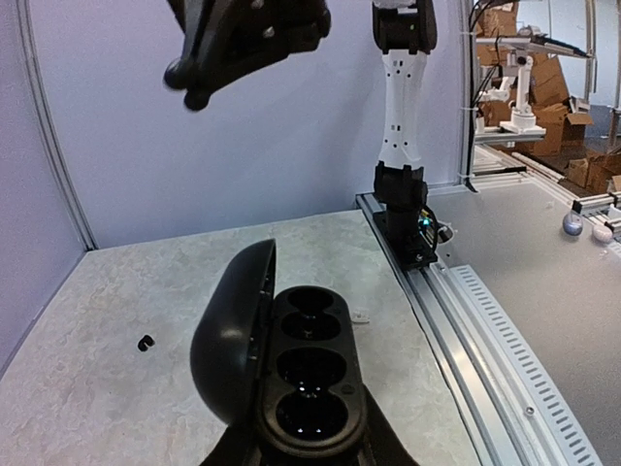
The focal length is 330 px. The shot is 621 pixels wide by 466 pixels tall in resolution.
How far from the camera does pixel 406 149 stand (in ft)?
1.624

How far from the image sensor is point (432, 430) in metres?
0.284

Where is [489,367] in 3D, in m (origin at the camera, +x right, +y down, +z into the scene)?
(0.221, 0.169, 0.337)

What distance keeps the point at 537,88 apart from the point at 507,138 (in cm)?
305.2

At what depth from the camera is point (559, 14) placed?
2.847 m

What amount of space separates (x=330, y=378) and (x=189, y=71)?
14.6cm

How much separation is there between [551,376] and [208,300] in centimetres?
51.8

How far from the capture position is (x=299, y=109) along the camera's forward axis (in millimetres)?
688

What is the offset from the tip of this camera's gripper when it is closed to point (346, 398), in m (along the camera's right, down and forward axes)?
(0.008, -0.015, -0.026)

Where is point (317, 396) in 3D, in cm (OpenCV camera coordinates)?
(0.2, 3.8, 6.8)

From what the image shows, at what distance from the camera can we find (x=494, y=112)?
1.175 metres

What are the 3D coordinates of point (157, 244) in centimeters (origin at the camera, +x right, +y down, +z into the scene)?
(-35.2, 3.6, 71.9)

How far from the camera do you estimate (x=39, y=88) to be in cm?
57.5

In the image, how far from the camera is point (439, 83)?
2.224ft

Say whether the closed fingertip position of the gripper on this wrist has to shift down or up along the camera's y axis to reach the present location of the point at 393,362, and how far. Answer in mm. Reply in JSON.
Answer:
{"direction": "down", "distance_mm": 111}

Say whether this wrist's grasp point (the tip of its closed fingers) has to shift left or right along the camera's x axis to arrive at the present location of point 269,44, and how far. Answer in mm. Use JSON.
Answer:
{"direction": "left", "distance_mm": 24}

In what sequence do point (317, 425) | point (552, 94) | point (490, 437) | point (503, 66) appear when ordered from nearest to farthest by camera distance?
point (317, 425)
point (490, 437)
point (503, 66)
point (552, 94)

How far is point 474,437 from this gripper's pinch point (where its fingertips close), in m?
0.293

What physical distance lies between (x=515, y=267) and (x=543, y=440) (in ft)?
1.032

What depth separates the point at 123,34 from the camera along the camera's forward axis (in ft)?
1.848

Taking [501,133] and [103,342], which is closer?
[103,342]

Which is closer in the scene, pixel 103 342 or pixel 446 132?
pixel 103 342

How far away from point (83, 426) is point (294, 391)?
17.17 inches

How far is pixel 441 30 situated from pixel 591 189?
298.7cm

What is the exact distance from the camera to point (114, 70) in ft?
1.967

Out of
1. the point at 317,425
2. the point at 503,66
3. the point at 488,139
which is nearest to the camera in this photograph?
the point at 317,425

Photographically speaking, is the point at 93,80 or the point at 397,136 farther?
the point at 93,80
